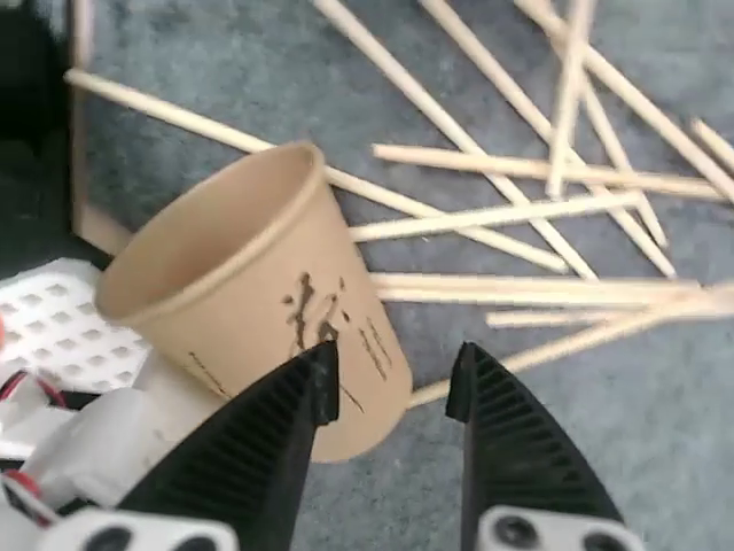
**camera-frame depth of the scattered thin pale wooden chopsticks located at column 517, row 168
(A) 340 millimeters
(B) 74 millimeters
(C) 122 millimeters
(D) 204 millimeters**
D

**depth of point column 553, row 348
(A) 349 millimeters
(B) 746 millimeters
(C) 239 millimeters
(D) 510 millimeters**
C

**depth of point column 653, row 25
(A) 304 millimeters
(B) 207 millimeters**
B

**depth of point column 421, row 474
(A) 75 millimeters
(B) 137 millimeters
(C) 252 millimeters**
C

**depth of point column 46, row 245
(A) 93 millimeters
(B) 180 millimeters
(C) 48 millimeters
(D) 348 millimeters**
B

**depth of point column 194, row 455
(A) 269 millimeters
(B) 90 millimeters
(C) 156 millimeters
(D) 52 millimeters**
B

